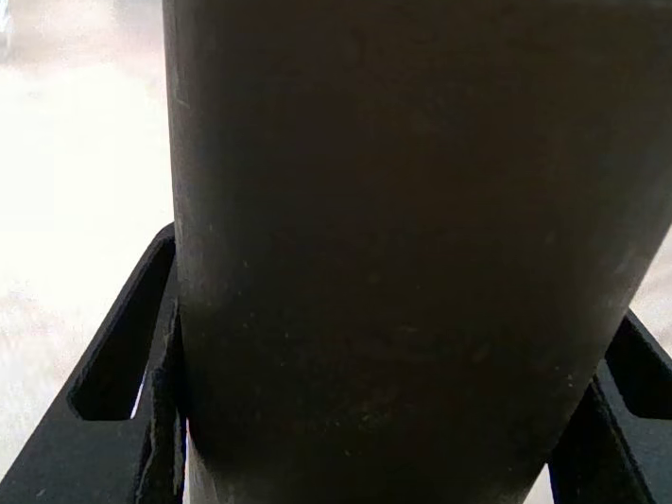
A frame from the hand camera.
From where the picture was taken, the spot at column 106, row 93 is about 14.1 in away.
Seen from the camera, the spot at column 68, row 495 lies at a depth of 2.5 in.
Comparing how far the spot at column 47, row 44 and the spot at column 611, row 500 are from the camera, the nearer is the spot at column 611, row 500.
